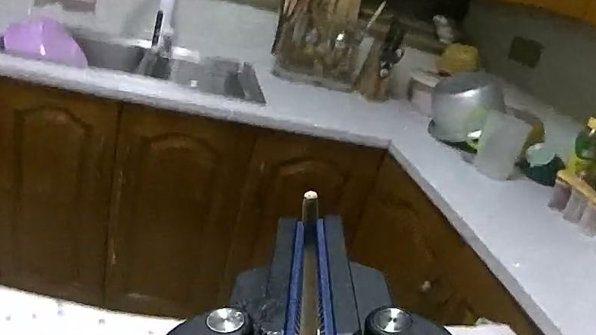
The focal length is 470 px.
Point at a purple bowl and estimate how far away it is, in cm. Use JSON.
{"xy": [45, 39], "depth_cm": 120.1}
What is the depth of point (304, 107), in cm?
134.6
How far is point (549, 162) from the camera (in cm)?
118.8
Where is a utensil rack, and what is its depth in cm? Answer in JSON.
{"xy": [327, 37], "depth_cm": 154.4}
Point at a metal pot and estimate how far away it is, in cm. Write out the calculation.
Location: (461, 98)
Edge pixels: (431, 133), (489, 77)
Size in pixels = √((489 − 431)² + (133 − 77)²) = 81 px
Physical size ≈ 24.4 cm
Distance = focal length × physical size ÷ size in pixels = 470 × 24.4 ÷ 81 = 141.6 cm
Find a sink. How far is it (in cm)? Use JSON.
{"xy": [175, 64], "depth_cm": 142.2}
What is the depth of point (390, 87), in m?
1.766
